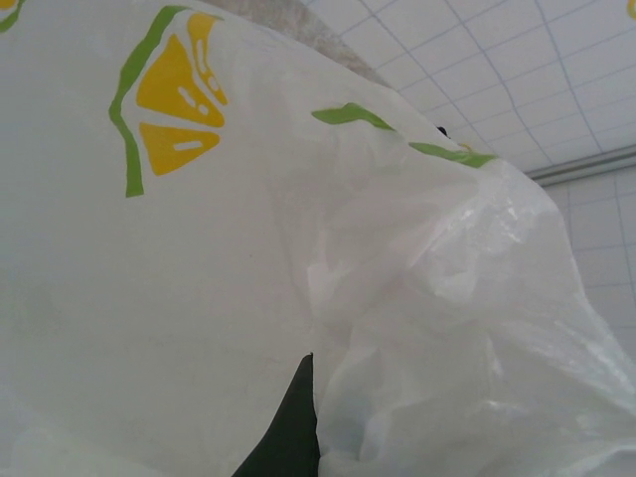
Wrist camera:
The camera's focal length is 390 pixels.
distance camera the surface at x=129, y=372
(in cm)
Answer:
22.6 centimeters
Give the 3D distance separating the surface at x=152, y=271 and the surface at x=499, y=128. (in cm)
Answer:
63.7 centimeters
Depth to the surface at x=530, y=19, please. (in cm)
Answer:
46.5 centimeters
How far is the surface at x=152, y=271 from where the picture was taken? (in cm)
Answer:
24.5 centimeters
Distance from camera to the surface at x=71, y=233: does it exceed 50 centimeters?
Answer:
No
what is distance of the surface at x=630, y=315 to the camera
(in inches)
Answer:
25.5 inches
